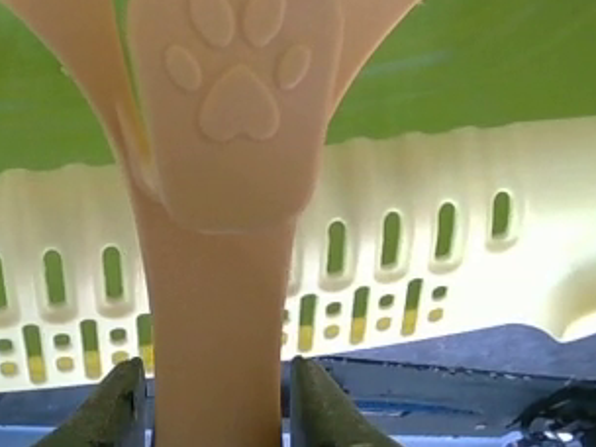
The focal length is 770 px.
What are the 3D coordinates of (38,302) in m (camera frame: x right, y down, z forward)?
(-0.057, 0.017, 0.163)

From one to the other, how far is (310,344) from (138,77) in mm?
116

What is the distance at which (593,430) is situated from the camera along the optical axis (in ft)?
2.098

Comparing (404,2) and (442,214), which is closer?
(404,2)

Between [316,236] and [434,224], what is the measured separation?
0.081 ft

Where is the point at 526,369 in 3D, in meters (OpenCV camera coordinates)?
(0.157, 0.102, 0.540)

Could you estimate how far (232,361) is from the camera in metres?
0.108

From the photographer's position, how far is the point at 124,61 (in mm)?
92

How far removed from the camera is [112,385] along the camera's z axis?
0.121 metres

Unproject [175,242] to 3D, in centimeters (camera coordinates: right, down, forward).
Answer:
(-1.6, 0.3, 10.0)

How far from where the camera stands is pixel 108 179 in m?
0.155

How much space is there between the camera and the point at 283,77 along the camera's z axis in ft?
0.295

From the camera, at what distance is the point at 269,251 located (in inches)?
4.04

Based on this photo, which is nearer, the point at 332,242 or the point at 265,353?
the point at 265,353

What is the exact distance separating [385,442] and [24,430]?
0.399 metres

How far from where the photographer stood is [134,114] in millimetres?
94

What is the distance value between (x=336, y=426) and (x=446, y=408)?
494 millimetres

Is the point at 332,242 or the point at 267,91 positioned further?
the point at 332,242

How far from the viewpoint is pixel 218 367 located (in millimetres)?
108

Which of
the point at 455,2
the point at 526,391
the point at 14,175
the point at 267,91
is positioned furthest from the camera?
the point at 526,391

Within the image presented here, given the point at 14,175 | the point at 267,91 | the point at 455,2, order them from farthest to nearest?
the point at 455,2 > the point at 14,175 > the point at 267,91
